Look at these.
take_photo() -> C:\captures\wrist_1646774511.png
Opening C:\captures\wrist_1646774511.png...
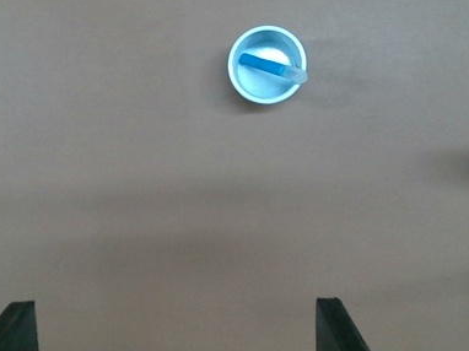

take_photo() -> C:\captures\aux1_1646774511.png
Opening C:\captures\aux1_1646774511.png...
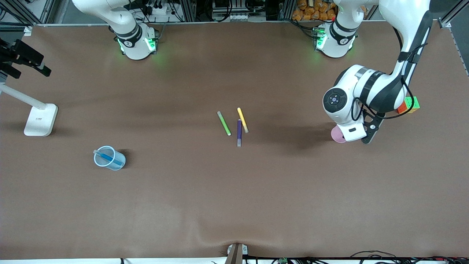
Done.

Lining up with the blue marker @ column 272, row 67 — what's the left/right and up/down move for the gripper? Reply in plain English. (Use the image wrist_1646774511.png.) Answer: To face the blue marker @ column 272, row 67 head-on, the hand should translate 9.3 centimetres to the right and 9.6 centimetres up.
